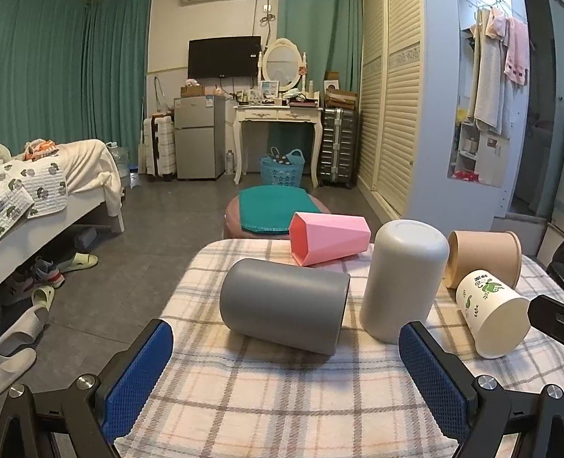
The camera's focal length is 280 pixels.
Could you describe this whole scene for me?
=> Several cups in grey, pink, tan and white sit on a checked tablecloth, most of them lying on their sides. Behind them is a lived-in bedroom with a bed and shoes on the left, and a small fridge, a wall-mounted TV and a dressing table at the back. Green curtains hang along the back of the room, and clothes hang on the right.
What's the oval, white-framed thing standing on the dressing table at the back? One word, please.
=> Mirror
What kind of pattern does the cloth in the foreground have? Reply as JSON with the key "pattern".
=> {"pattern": "plaid"}
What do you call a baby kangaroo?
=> A joey
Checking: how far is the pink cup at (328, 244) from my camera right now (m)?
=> 0.343m
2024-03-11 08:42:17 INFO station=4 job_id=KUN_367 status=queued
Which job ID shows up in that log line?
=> KUN_367
